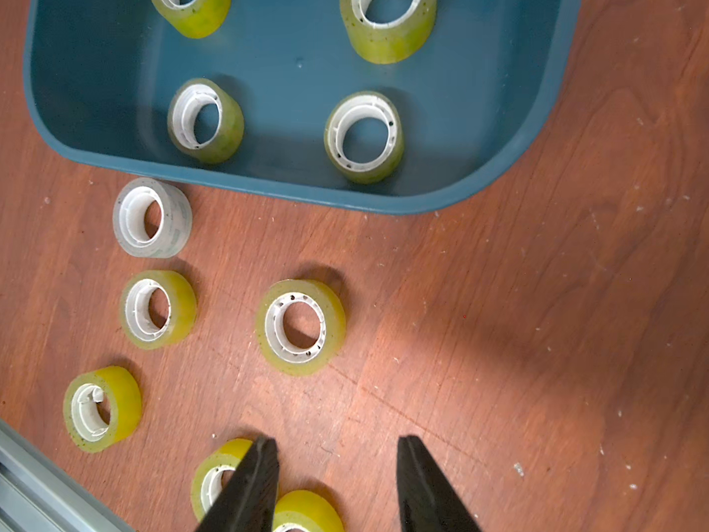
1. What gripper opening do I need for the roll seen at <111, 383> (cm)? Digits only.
5.2
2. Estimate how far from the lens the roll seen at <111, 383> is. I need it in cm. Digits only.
21.6
